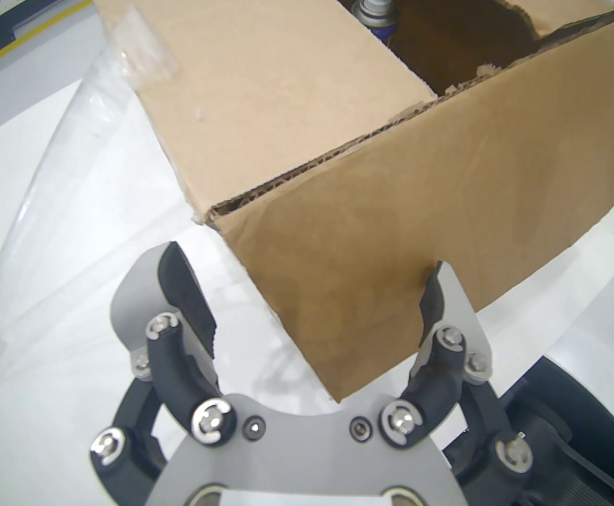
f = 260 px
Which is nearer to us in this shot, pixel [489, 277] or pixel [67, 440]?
pixel [489, 277]
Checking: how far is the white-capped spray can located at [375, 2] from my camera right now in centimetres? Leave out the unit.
19.7
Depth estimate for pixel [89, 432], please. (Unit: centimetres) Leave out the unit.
21.1
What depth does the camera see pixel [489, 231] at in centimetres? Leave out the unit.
13.1
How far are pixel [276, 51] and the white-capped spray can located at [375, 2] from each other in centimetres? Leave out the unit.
15.5
